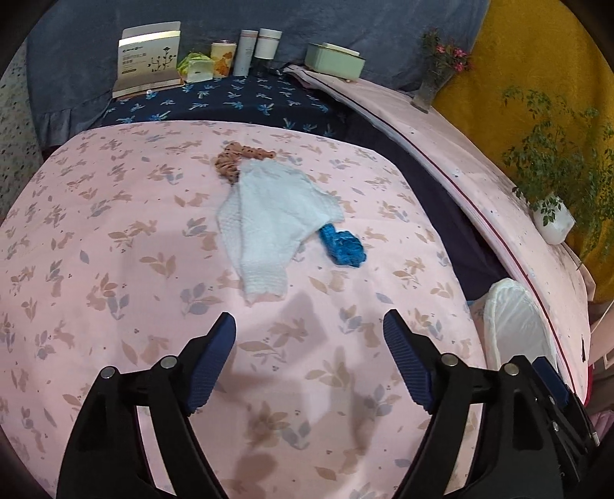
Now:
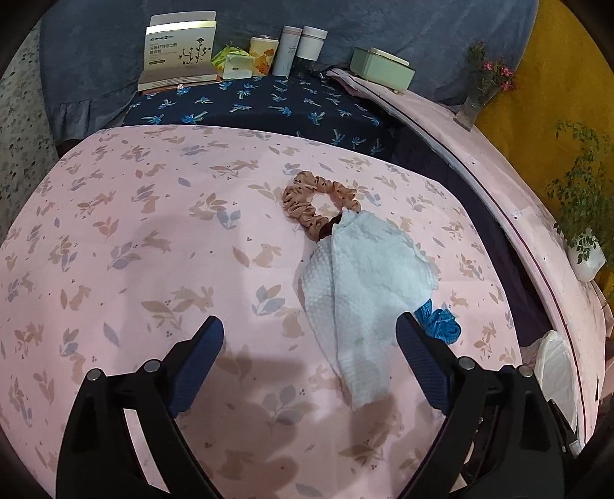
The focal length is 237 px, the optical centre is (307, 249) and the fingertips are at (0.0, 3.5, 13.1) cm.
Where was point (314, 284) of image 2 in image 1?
[226, 211]
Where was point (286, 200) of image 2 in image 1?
[216, 163]
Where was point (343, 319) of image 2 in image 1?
[245, 233]
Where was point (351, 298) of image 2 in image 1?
[252, 218]
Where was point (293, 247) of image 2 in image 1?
[219, 193]
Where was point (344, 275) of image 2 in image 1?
[246, 201]
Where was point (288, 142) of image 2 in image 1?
[228, 126]
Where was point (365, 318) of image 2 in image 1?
[264, 232]
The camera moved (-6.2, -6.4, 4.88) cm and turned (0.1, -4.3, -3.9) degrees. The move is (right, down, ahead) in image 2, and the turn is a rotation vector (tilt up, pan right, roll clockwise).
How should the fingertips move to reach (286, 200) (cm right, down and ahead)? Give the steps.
Same point in image 1: (216, 163)
Lens distortion: too large to triangulate
Estimated depth ≈ 21.0 cm
Right of the camera ≈ -2.0 cm
Down from the camera ≈ -4.4 cm
Offset = (right, down, depth) - fingertips = (-2.0, -4.4, 21.0) - (0.0, 3.5, 13.1) = (-2.0, -7.9, 7.9) cm
Is that point where the fingertips would close? no
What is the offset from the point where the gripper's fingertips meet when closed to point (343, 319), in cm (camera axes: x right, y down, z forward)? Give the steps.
Same point in image 1: (245, 233)
Lens distortion: small
Without the rotation = (245, 233) rotated by (-0.1, 4.3, 3.9) degrees = (265, 230)
Parallax in y = 230 - 319 = -89 px
Pixels from centre = 230 - 249 = -19 px
Depth = (focal length * move down - pixels from centre * move ahead) / parallax = (237 * (-6.4) - (-19) * 4.88) / (-89) = (-1516.8 - (-92.72)) / (-89) = -1424.08 / (-89) = 16.0 cm
Right of the camera ≈ 2.5 cm
Down from the camera ≈ 5.0 cm
Offset = (right, down, depth) - fingertips = (2.5, 5.0, 16.0) - (0.0, 3.5, 13.1) = (2.5, 1.5, 2.9) cm
Is that point where the fingertips would close? no
